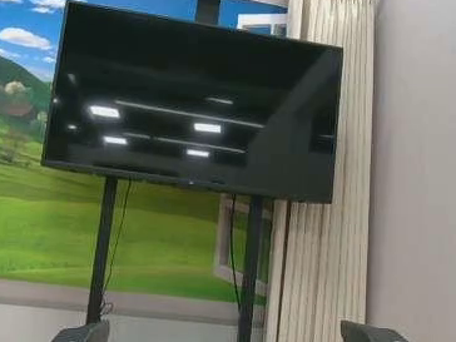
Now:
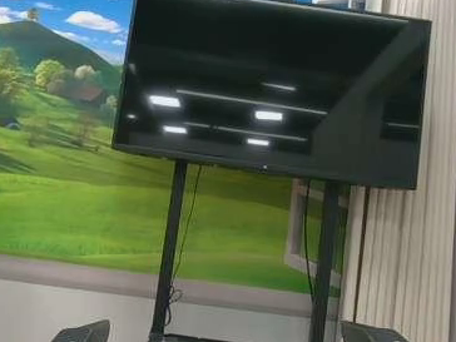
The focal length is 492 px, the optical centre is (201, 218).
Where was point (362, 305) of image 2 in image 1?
[285, 313]
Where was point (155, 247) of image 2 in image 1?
[87, 261]
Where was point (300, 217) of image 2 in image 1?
[227, 229]
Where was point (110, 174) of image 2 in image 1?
[40, 190]
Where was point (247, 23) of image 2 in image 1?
[173, 45]
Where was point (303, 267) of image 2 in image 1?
[230, 277]
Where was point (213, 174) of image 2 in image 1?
[143, 189]
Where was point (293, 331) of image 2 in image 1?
[222, 339]
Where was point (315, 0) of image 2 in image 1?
[239, 25]
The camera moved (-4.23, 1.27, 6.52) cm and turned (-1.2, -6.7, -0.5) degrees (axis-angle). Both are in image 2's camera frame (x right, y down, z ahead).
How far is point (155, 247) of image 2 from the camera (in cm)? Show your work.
Same point in image 1: (87, 261)
Lens distortion: small
Without the rotation = (87, 261) rotated by (1.2, 6.7, 0.5) degrees = (146, 249)
Disparity in x = 146 - 155 = -9 px, too small to triangulate
Estimated depth ~ 172.2 cm
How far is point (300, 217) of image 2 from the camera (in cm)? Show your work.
Same point in image 1: (227, 229)
Lens distortion: small
Without the rotation = (227, 229) rotated by (1.2, 6.7, 0.5) degrees = (285, 219)
Disparity in x = 285 - 300 = -15 px
Pixels from centre = 285 - 201 = 84 px
Depth = (focal length * move right - pixels from centre * move ahead) / disparity = (492 * (-4.23) - 84 * 6.52) / (-15) = (-2081.16 - 547.68) / (-15) = -2628.84 / (-15) = 175.3 cm
